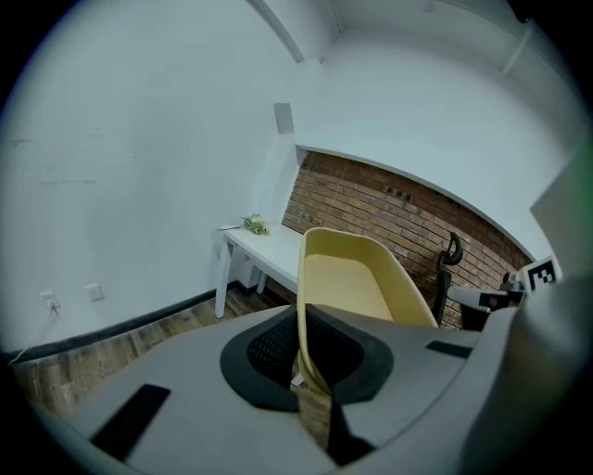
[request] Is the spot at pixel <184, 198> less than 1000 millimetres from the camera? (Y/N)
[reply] Y
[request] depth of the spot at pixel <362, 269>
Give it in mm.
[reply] 177 millimetres or so.
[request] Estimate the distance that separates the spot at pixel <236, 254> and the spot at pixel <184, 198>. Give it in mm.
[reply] It's about 650 millimetres.
